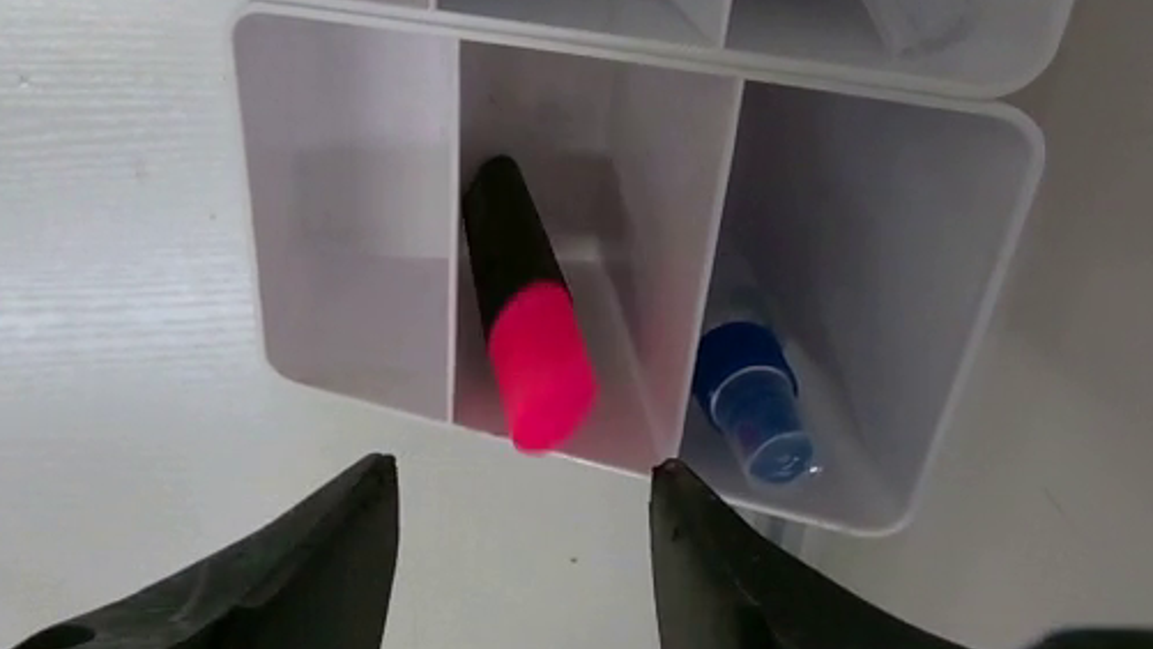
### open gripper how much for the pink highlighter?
2.1 centimetres.

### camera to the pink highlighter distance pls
19.6 centimetres.

